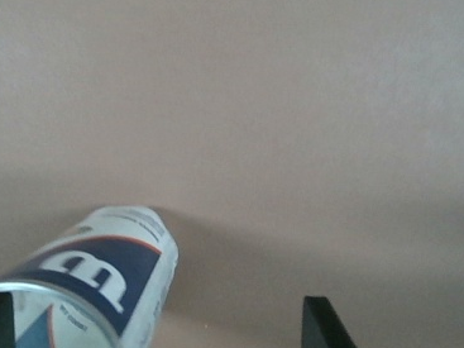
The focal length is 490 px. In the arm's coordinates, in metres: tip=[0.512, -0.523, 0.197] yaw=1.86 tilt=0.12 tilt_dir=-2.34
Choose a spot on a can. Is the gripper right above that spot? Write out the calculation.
Can: pixel (89, 294)
Where the gripper would land: (193, 227)
Gap right in the picture: about -0.024 m
Gap up in the picture: about 0.010 m, ignoring height (the point only appears below the landing spot because of the viewpoint)
Picture right, in the arm's axes = (cos(yaw), sin(yaw)) = (cos(1.86), sin(1.86)) = (-0.285, 0.958)
Picture up, in the arm's axes = (-sin(yaw), cos(yaw)) = (-0.958, -0.285)
Move = gap right * picture right + gap up * picture up = -0.024 * (-0.285, 0.958) + 0.010 * (-0.958, -0.285) = (-0.003, -0.026) m
Goal = tip + move = (0.512, -0.523) + (-0.003, -0.026) = (0.509, -0.549) m
Length of the move = sqrt((-0.003)^2 + (-0.026)^2) = 0.026 m
Lined up (within 0.02 m)? 0.026 >= 0.02, so no
